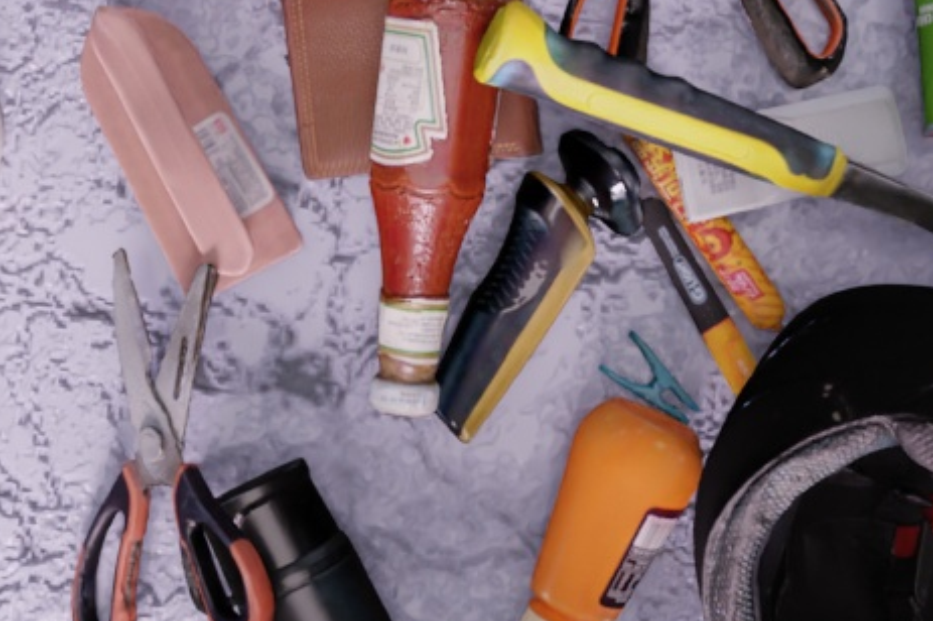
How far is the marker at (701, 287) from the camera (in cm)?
94.5
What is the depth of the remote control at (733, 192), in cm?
93.2
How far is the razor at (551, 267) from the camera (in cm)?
92.4
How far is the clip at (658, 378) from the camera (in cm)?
94.5
